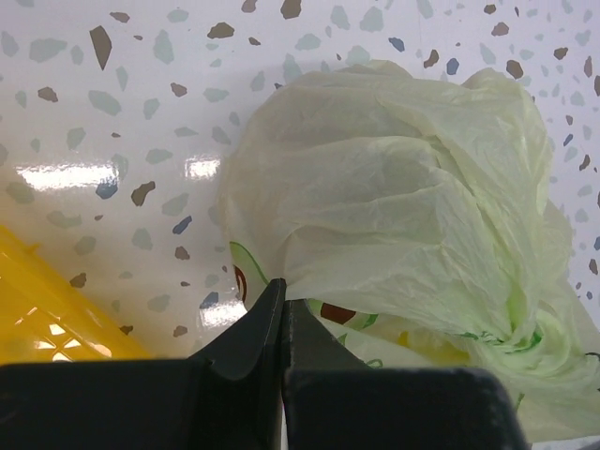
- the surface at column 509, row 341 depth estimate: 15.1 cm.
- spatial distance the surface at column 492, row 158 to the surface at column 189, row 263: 20.1 cm.
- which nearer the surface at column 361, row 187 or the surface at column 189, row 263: The surface at column 361, row 187.
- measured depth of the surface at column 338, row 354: 7.7 cm.
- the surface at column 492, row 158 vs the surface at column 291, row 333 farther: The surface at column 492, row 158.
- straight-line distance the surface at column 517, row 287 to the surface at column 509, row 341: 2.4 cm.
